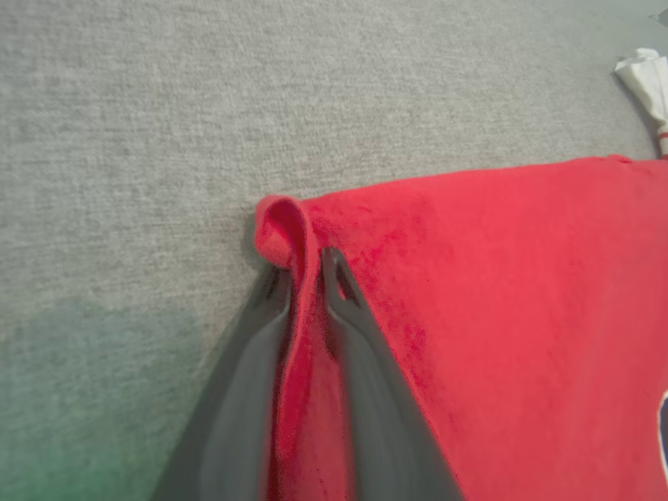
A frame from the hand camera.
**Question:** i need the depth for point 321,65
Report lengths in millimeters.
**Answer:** Around 123mm

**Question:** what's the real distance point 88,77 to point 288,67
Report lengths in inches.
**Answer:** Around 2.4in

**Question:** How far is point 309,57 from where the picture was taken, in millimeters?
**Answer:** Around 122mm

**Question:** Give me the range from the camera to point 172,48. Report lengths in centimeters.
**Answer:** Around 9.7cm

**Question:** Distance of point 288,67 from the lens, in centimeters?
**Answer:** Around 11.6cm

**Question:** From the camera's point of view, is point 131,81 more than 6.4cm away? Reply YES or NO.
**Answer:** YES

